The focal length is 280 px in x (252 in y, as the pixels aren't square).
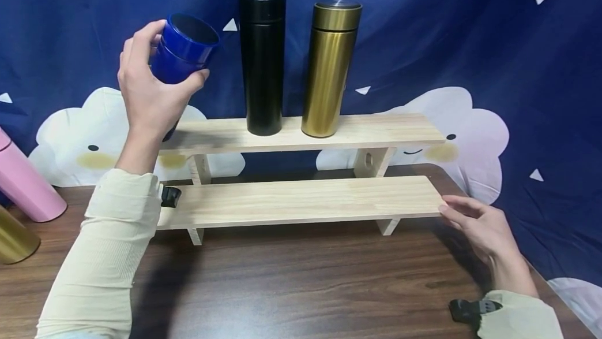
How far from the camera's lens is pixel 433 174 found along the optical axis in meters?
0.720

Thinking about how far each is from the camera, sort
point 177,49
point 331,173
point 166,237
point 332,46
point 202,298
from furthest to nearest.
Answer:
point 331,173 → point 166,237 → point 202,298 → point 332,46 → point 177,49

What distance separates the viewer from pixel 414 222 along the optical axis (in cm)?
59.4

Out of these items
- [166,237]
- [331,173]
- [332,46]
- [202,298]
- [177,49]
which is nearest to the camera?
[177,49]

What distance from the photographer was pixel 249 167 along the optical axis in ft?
2.103

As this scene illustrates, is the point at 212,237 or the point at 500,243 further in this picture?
the point at 212,237

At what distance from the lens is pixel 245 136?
489 millimetres

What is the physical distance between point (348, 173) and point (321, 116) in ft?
0.922

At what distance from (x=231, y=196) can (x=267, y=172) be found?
6.93 inches

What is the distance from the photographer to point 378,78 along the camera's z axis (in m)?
0.500

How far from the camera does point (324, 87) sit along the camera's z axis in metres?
0.444

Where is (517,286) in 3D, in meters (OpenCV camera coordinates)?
(0.280, 0.168, 0.394)

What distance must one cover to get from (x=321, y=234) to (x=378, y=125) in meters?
0.256

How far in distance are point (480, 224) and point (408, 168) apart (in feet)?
1.013

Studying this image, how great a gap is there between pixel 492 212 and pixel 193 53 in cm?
51.3

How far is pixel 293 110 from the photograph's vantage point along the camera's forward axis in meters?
0.542

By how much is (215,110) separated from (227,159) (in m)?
0.128

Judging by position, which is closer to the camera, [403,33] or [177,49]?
[177,49]

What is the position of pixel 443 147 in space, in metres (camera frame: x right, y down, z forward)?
(0.343, -0.060, 0.711)

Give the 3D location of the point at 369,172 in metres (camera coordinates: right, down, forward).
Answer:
(0.146, 0.006, 0.610)

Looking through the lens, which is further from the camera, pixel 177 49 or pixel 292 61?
pixel 292 61

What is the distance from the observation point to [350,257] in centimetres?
51.4

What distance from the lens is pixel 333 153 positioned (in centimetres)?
67.2
